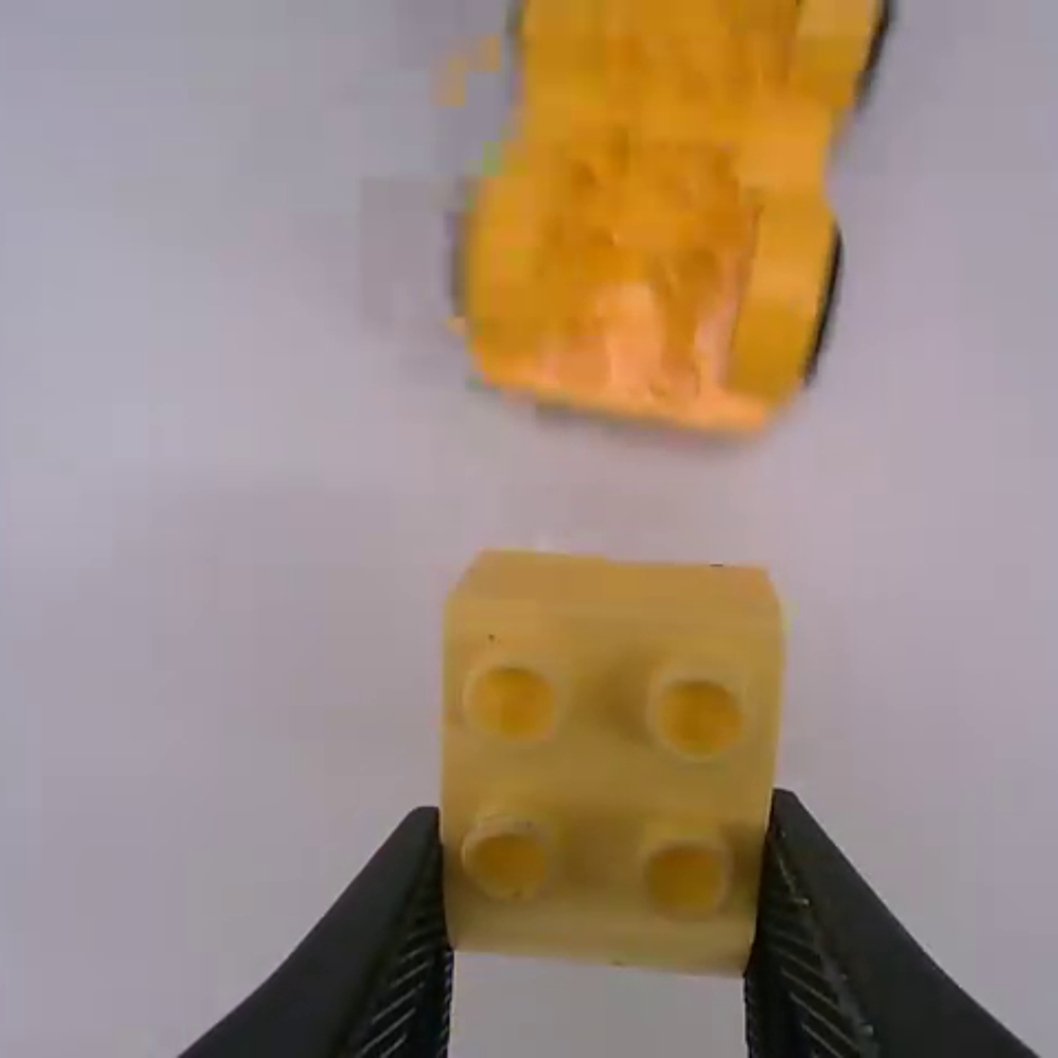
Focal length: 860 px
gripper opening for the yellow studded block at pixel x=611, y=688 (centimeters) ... 3.1
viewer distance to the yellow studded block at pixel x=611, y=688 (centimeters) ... 8.1
